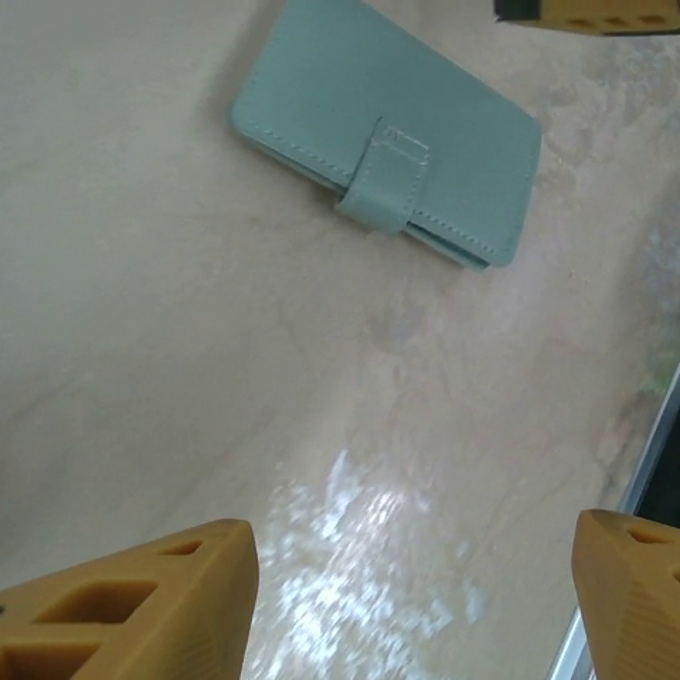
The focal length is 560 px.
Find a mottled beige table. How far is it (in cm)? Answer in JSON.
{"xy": [143, 326], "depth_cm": 16.4}
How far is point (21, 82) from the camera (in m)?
0.16
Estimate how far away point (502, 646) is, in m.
0.20
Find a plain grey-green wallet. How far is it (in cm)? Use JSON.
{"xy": [390, 149], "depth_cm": 18.7}
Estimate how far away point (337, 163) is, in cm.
18.1
